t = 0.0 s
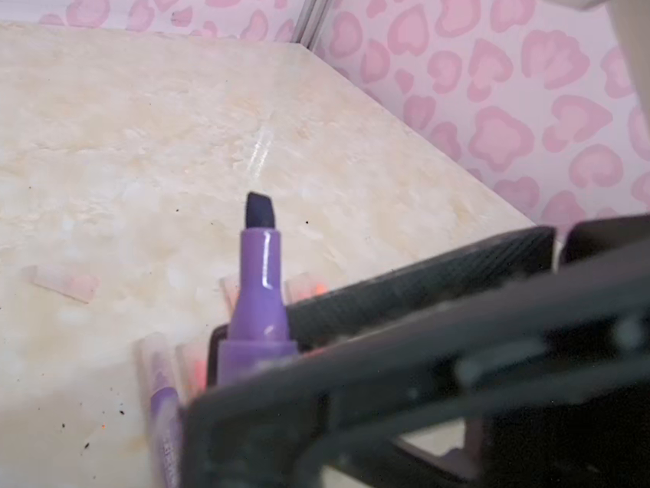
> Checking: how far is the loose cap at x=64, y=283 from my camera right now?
30cm
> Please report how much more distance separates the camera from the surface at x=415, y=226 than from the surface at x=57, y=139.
16cm
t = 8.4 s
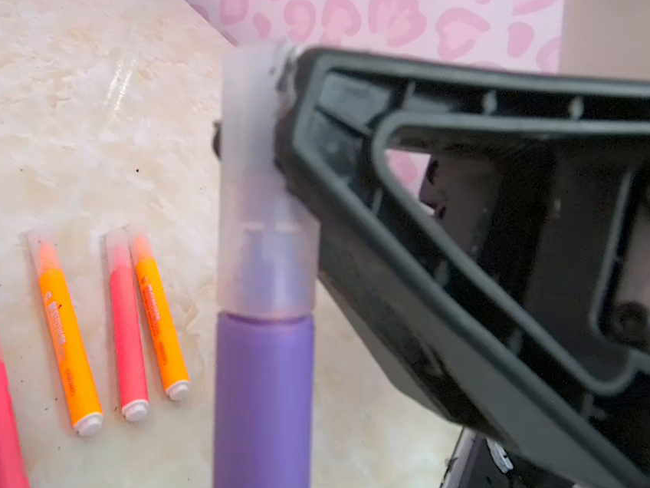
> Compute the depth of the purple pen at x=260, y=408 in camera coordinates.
7cm
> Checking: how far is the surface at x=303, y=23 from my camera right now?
78cm
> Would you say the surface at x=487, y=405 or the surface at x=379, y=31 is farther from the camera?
The surface at x=379, y=31
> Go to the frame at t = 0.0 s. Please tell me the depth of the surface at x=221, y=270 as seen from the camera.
38cm
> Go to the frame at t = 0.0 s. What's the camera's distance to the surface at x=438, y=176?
70cm
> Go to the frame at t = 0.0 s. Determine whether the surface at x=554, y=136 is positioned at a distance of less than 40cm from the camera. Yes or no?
No
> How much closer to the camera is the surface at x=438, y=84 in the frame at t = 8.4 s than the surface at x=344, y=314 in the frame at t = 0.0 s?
3cm
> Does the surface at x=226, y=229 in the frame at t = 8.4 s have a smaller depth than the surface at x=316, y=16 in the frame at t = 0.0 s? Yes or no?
Yes
